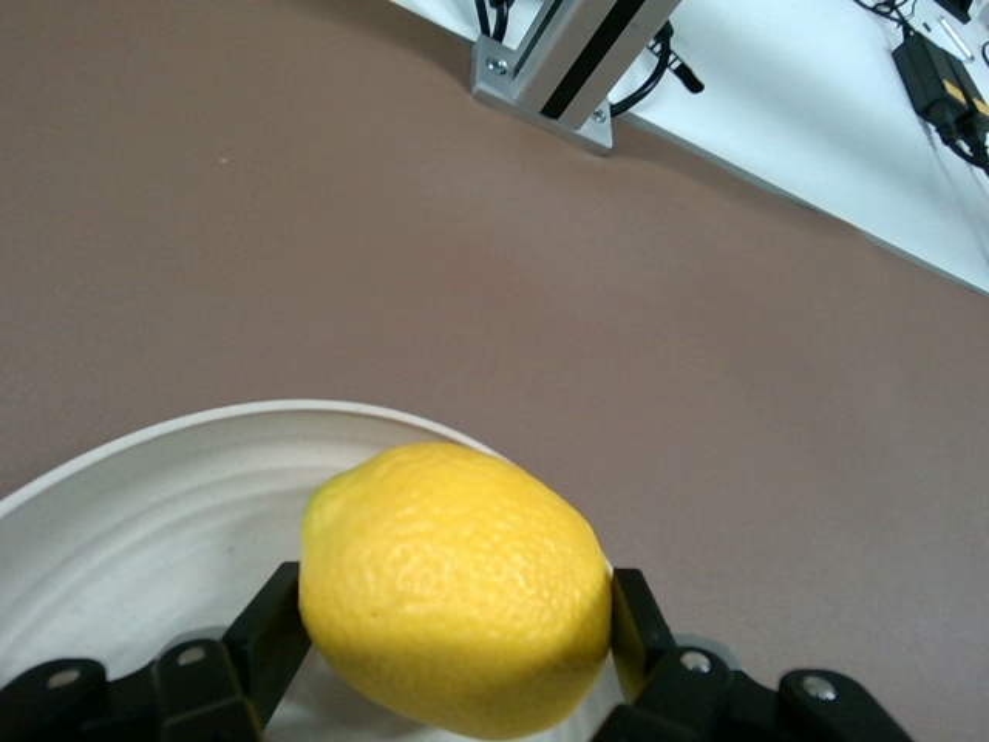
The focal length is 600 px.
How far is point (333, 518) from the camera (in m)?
0.122
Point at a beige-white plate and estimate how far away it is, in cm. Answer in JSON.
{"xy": [139, 544], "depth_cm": 14.2}
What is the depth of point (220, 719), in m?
0.085
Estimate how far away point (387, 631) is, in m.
0.112
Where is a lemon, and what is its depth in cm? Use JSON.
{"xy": [455, 586], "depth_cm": 11.4}
